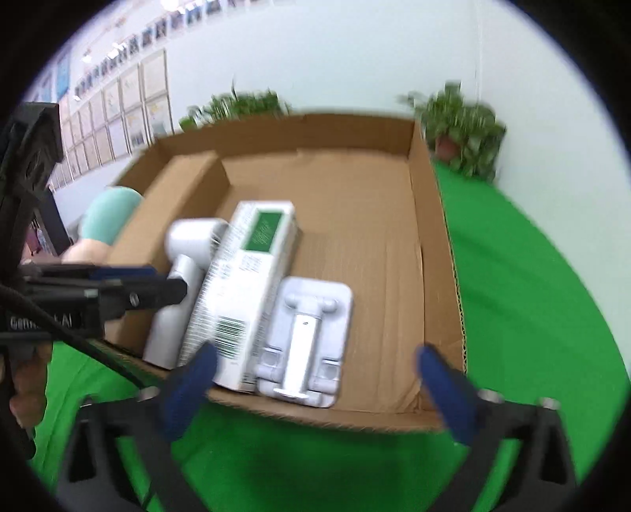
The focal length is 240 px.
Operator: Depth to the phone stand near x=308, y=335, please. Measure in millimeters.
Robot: 163
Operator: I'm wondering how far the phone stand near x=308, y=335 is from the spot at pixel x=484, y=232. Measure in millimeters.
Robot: 397
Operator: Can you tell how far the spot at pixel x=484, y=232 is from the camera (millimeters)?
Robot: 370
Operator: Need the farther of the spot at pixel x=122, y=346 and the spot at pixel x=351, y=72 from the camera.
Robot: spot at pixel x=351, y=72
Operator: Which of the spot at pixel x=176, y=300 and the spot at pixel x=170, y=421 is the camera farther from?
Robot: spot at pixel x=176, y=300
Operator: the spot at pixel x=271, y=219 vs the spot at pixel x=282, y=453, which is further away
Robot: spot at pixel x=271, y=219
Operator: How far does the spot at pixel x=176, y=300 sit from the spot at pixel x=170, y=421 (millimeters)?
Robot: 100
